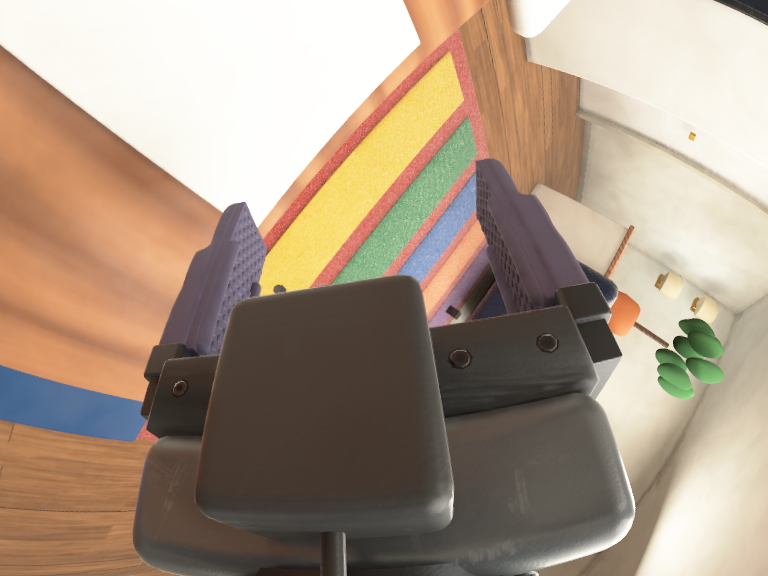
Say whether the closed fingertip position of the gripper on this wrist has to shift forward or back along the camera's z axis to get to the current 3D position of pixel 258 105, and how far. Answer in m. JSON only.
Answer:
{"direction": "forward", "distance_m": 0.022}

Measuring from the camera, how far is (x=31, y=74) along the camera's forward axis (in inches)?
3.38

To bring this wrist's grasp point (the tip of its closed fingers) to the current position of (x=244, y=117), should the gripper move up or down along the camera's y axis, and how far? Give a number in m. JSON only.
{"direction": "up", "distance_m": 0.055}

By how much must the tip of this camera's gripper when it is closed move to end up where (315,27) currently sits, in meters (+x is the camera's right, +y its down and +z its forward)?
(-0.029, -0.109, 0.016)

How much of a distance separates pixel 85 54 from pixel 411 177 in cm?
151.0

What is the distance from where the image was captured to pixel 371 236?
154.3cm

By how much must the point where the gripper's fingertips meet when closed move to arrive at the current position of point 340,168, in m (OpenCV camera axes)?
(-0.137, -0.366, 1.059)

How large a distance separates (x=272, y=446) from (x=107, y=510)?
6.179 feet

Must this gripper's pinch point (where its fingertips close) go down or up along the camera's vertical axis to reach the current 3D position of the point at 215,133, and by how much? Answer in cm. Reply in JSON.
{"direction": "up", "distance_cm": 4.4}

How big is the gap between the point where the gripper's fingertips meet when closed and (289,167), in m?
0.09

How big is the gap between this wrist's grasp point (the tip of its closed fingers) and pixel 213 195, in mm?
91

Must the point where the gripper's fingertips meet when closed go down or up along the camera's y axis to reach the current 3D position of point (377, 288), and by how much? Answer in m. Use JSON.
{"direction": "down", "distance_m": 0.034}

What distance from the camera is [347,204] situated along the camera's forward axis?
1335 millimetres

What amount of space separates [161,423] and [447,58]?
155.1cm

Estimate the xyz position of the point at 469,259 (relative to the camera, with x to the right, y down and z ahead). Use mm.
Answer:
(578, -193, 2497)

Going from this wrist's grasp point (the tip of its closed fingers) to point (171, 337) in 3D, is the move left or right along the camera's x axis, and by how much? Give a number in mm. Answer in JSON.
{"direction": "left", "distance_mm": 54}

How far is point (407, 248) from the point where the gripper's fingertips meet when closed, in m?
1.68

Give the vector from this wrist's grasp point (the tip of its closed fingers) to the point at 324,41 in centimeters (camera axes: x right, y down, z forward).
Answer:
(-2.5, -10.5, 2.6)

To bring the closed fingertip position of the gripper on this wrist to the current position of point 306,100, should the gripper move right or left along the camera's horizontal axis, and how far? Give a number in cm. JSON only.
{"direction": "left", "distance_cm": 3.6}

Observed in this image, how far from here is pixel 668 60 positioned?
1098 millimetres
